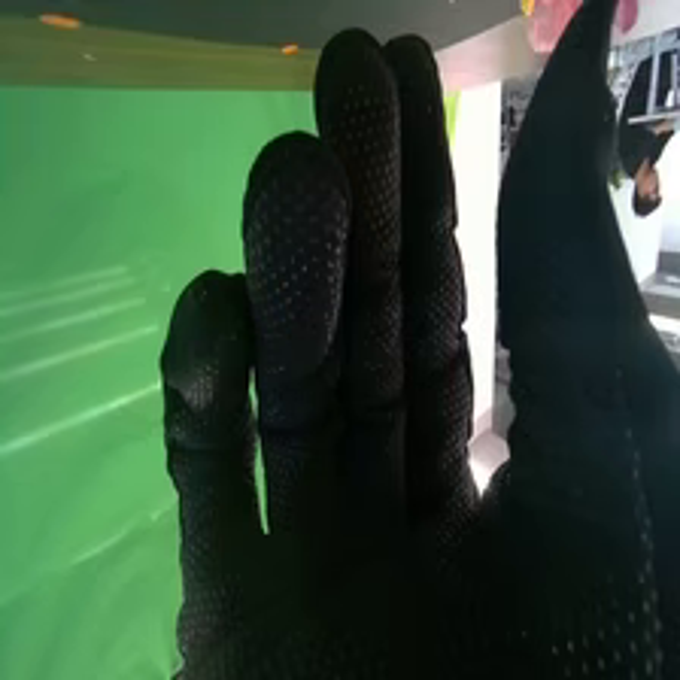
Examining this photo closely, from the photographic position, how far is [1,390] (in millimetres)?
876

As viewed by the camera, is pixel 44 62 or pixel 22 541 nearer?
pixel 44 62

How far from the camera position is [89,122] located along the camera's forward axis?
2.920ft

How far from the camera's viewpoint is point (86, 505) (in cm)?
102.9

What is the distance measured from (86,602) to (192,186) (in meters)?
0.808

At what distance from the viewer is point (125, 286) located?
3.271ft

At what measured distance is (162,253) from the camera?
104.5 centimetres

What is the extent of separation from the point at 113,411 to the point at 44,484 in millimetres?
197

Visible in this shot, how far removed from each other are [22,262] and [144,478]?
474 millimetres

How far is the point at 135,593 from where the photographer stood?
1159mm

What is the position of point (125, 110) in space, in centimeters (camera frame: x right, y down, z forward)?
(-59.7, -35.1, 93.3)

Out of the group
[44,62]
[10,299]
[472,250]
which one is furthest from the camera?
[472,250]

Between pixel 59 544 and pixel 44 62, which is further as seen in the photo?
pixel 59 544

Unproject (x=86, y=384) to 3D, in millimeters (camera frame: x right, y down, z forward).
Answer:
(-737, 75, 975)

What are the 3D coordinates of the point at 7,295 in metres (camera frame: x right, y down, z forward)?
(-0.839, -0.059, 0.852)

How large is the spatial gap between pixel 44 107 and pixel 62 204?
0.436 ft

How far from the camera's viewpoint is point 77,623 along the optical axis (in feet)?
3.477

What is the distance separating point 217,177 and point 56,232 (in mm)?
430

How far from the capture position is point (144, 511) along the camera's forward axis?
3.718 ft

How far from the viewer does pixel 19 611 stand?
3.205ft

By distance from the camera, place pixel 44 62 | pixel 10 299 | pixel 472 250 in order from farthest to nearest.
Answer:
pixel 472 250 > pixel 10 299 > pixel 44 62

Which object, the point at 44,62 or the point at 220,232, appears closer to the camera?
the point at 44,62

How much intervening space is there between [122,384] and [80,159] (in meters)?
0.369
